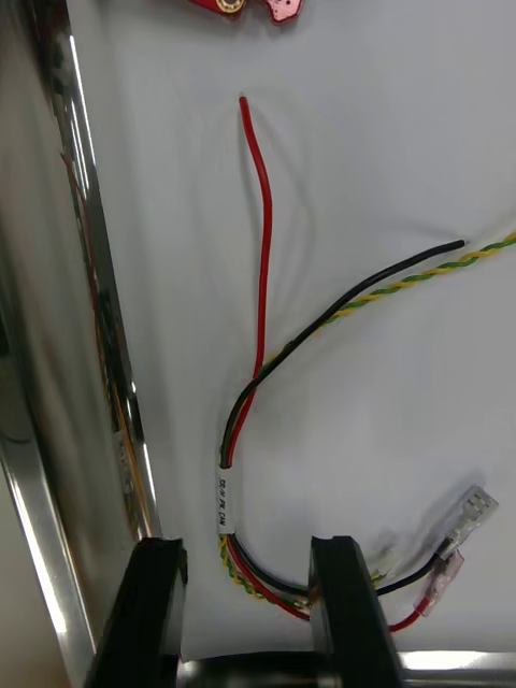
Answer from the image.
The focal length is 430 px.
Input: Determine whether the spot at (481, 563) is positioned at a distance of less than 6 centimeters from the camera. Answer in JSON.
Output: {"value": false}
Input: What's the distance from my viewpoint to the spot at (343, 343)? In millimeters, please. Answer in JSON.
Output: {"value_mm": 114}
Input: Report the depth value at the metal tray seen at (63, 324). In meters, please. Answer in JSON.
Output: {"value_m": 0.101}
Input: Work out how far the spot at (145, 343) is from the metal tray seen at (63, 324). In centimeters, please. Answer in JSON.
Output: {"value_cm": 2.4}
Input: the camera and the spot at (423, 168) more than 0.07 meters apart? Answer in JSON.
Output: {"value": true}
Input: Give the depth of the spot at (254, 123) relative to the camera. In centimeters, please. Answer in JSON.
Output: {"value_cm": 10.0}
